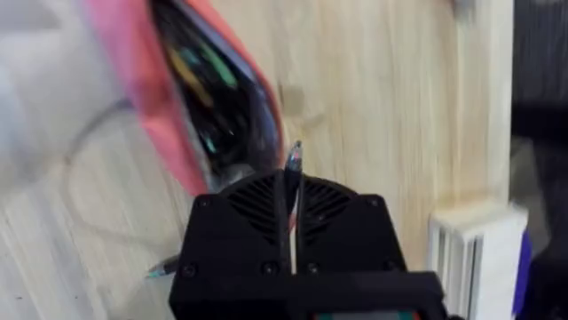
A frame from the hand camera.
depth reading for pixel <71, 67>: 11.0in.
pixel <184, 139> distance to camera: 9.4in.
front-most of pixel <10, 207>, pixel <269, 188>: Pixel <269, 188>.
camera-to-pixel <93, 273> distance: 12.7in.
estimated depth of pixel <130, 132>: 12.0in.
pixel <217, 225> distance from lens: 5.6in.
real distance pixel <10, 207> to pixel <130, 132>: 4.8in.
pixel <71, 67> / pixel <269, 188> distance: 8.9in.
